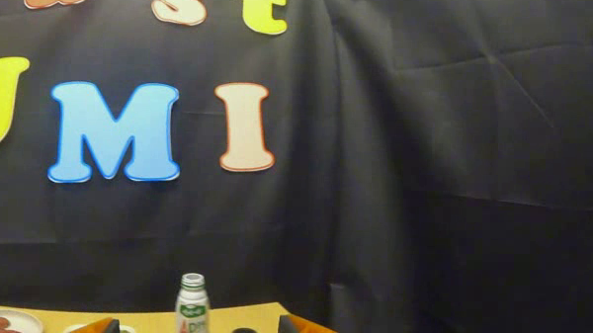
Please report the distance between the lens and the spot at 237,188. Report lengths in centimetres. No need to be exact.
approximately 91 cm

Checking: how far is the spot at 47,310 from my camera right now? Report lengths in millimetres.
approximately 532 mm

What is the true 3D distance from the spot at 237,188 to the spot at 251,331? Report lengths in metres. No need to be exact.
approximately 0.45 m

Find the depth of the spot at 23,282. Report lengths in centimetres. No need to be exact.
approximately 55 cm

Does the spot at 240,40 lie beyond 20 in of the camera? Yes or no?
yes

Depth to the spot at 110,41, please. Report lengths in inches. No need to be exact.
approximately 29 in

